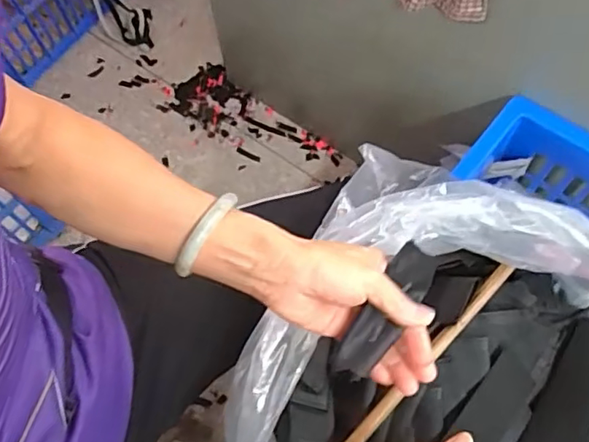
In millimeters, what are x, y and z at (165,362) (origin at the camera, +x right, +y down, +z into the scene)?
(-129, 141, 557)

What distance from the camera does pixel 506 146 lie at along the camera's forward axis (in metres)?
0.77

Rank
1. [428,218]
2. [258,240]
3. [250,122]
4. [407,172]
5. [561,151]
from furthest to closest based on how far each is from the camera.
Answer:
[250,122] → [561,151] → [407,172] → [428,218] → [258,240]

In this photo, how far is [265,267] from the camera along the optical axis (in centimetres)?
38.1

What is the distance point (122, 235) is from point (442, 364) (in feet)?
0.97

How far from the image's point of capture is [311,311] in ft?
1.32

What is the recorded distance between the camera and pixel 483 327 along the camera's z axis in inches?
20.33

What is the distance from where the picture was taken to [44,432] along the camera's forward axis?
13.65 inches

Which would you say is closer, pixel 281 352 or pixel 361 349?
pixel 361 349

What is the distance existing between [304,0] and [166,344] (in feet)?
1.88

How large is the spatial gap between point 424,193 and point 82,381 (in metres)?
0.32

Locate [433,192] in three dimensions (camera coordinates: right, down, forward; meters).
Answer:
(0.122, -0.025, 0.496)

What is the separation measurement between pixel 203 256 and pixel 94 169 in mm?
94

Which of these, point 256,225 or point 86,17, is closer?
point 256,225

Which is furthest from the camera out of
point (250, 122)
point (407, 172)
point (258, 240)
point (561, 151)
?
point (250, 122)

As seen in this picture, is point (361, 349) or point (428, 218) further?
point (428, 218)

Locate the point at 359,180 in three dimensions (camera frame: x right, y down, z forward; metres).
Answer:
(0.072, -0.045, 0.621)

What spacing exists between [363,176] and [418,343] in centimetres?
25.4

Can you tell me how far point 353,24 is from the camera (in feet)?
2.92

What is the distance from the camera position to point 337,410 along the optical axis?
0.52 meters

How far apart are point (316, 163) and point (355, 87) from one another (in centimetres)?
18.7

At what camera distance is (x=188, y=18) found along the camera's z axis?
133.0cm

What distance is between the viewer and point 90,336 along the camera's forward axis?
1.374ft
